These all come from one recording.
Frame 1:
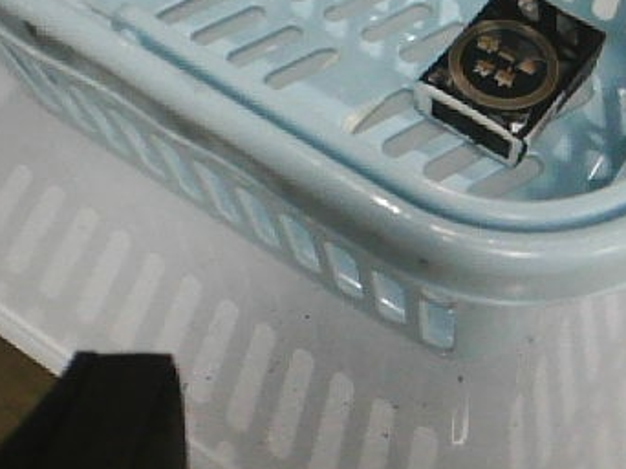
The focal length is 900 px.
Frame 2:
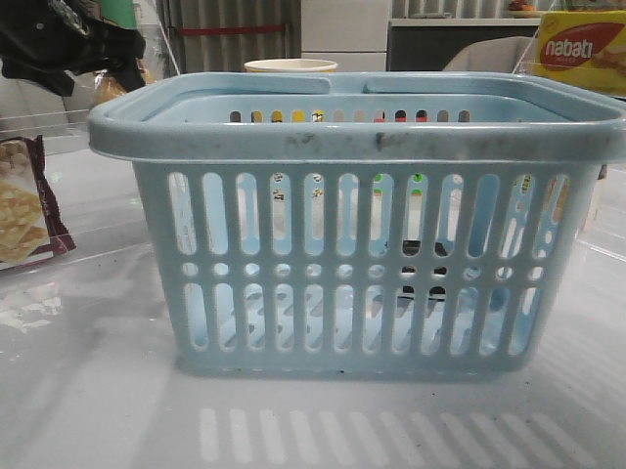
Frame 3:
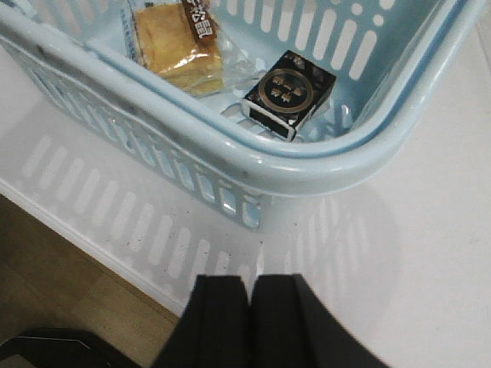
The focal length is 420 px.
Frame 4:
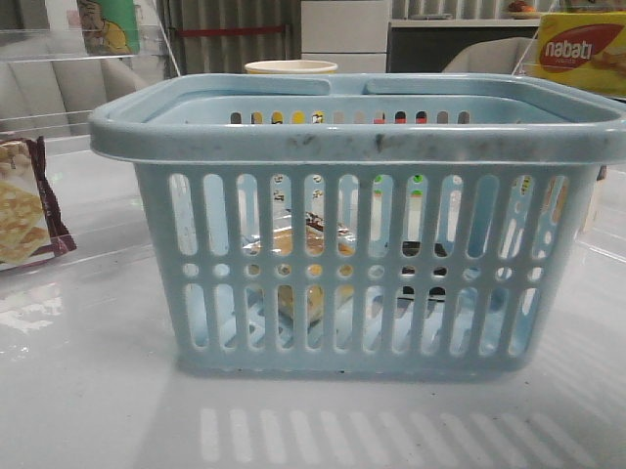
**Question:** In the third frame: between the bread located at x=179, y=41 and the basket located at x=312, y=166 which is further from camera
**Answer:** the bread

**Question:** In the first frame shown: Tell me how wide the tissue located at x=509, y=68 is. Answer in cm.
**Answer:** 7.4cm

